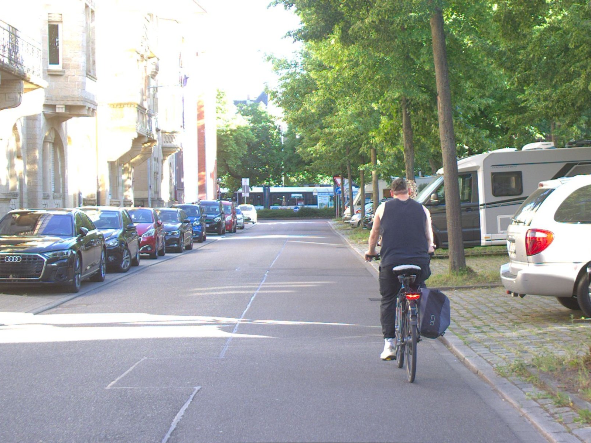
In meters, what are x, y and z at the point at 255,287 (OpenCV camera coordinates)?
(-0.70, 1.15, 22.03)

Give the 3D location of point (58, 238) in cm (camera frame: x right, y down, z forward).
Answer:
(-418, 30, 2239)

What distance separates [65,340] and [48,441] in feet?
21.0

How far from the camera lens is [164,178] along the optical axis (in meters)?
63.5

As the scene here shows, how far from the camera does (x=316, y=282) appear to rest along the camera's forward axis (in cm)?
2354

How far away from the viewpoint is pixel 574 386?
9562mm

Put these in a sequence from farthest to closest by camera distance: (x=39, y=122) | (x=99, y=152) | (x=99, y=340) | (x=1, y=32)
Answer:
(x=99, y=152) > (x=39, y=122) > (x=1, y=32) > (x=99, y=340)

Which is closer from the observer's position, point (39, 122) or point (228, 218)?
point (39, 122)

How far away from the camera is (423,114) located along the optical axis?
122 feet

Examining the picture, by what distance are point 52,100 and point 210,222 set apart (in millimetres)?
19790

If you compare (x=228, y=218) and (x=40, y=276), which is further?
(x=228, y=218)

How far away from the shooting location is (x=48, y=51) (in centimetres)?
3635

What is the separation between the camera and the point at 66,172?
40.0 metres

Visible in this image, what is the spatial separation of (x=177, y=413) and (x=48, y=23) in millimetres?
29163

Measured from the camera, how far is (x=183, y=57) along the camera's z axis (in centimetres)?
6828

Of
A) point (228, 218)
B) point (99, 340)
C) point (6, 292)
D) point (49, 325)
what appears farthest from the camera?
point (228, 218)

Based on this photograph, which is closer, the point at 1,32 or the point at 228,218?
the point at 1,32

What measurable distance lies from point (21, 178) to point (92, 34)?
6.47 m

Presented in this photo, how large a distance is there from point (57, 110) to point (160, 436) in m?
30.2

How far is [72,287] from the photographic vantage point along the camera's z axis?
22223 mm

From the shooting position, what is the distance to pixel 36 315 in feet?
59.2

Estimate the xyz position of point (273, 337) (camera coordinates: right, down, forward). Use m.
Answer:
(-0.24, 1.27, 13.90)

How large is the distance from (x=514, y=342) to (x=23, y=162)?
24.5 m
